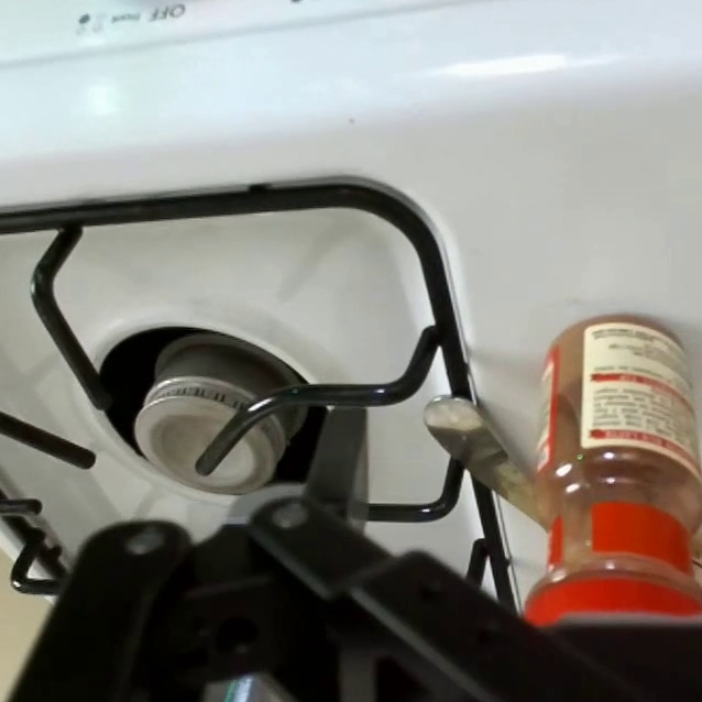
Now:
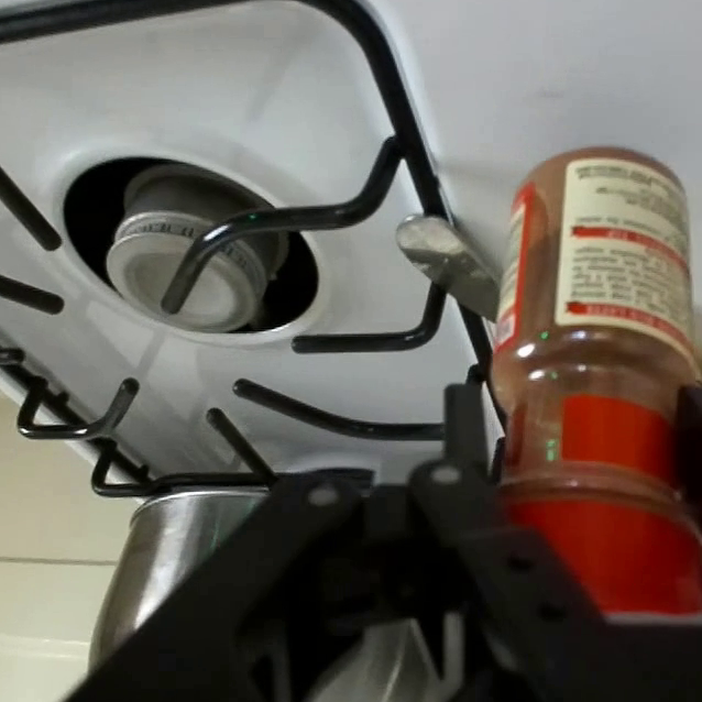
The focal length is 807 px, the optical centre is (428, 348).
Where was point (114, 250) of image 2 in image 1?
[146, 410]
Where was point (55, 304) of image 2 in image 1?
[88, 459]
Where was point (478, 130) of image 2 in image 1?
[509, 326]
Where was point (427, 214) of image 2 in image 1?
[454, 395]
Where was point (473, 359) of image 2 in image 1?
[480, 534]
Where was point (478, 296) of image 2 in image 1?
[493, 473]
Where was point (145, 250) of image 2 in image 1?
[176, 412]
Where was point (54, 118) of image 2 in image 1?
[113, 288]
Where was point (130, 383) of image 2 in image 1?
hidden
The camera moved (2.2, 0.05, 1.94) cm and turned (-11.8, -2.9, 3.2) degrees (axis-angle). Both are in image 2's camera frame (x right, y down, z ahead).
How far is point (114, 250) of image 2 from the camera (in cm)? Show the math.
In image 1: (146, 410)
Lens distortion: small
Corrected for the turn = (146, 410) rotated by (11.8, 2.9, -3.2) degrees = (189, 258)
Disparity in x = 189 - 114 = 75 px
Pixels from centre = 189 - 428 = -239 px
Depth = (focal length · move right - pixels from centre · move ahead) / disparity = (807 · 2.2 - (-239) · 1.94) / 75 = (1775.4 - (-463.66)) / 75 = 2239.06 / 75 = 29.9 cm
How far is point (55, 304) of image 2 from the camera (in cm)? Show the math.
In image 1: (88, 459)
Lens distortion: small
Corrected for the turn = (88, 459) rotated by (11.8, 2.9, -3.2) degrees = (140, 309)
Disparity in x = 140 - 55 = 85 px
Pixels from centre = 140 - 428 = -288 px
Depth = (focal length · move right - pixels from centre · move ahead) / disparity = (807 · 2.2 - (-288) · 1.94) / 85 = (1775.4 - (-558.72)) / 85 = 2334.12 / 85 = 27.5 cm
